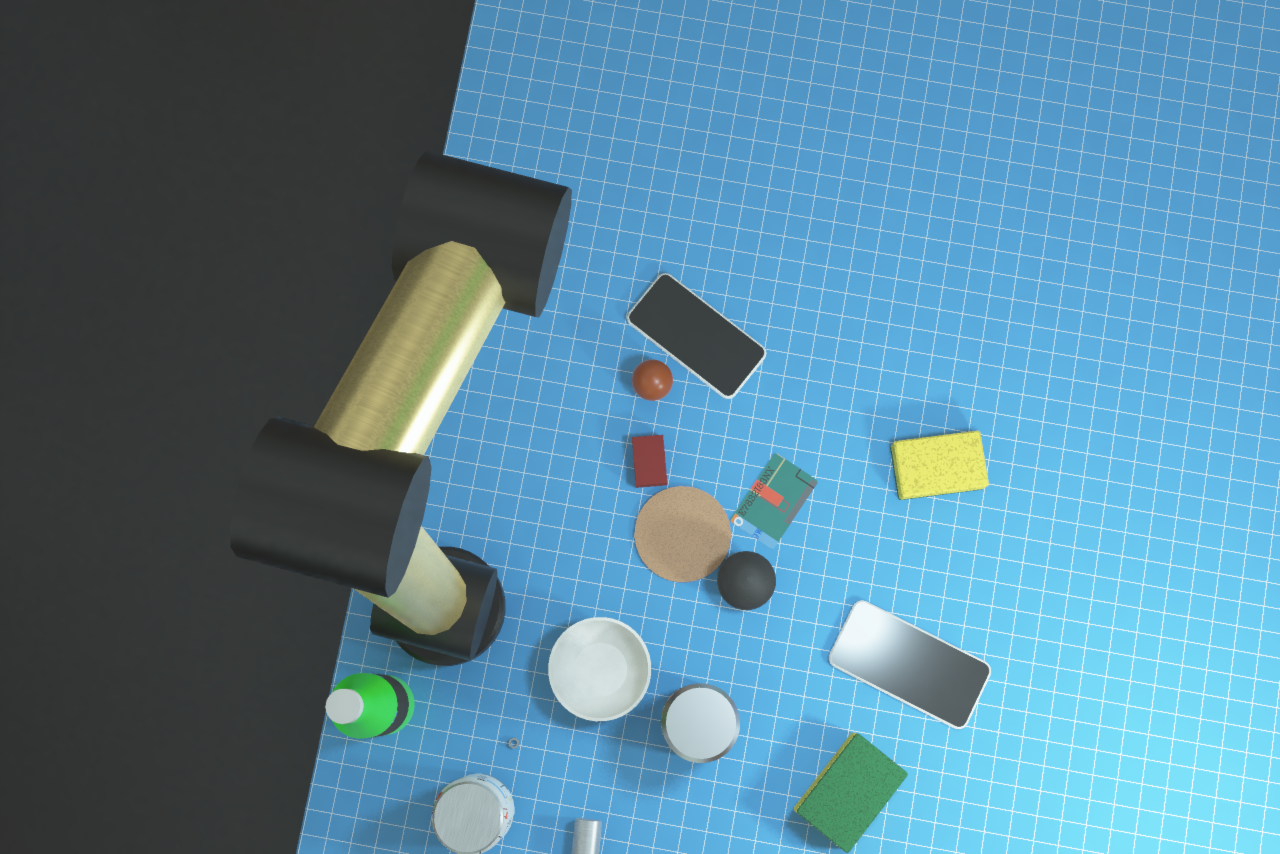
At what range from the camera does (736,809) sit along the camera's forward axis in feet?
5.320

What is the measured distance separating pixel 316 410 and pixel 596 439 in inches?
30.41

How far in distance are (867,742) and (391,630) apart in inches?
18.76

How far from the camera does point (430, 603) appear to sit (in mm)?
1327

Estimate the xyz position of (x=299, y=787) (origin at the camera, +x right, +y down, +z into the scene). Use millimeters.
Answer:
(-471, 499, 2244)

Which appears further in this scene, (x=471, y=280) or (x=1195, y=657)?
(x=1195, y=657)

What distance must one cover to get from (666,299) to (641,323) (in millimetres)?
37

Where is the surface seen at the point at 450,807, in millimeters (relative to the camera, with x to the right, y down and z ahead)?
(-178, 356, 1520)

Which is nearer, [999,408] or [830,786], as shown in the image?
[830,786]

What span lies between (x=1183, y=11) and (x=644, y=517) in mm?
803

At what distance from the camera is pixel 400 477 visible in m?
0.975

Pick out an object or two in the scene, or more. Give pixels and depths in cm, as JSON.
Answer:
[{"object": "sponge", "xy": [850, 791], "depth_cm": 158.4}, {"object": "ball", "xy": [746, 580], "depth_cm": 159.9}]

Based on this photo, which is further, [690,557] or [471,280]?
[690,557]

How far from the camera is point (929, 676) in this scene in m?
1.634

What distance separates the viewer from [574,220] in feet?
5.648

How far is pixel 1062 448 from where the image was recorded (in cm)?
168.0

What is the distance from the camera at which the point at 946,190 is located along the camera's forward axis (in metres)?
1.726

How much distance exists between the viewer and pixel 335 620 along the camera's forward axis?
228.2 cm
